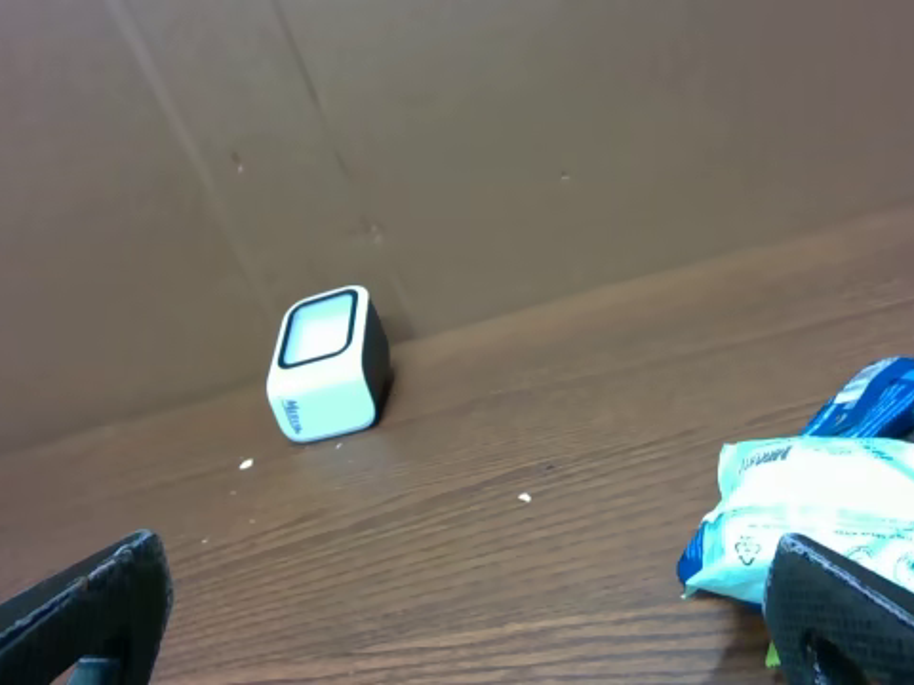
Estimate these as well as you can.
Input: What side-to-side motion aligns the claw with the blue packet @ 903,387? Answer in centimetres.
Output: right: 22 centimetres
Input: By how much should the gripper move forward to bring its tips level with the blue packet @ 903,387? Answer in centimetres.
Output: 19 centimetres
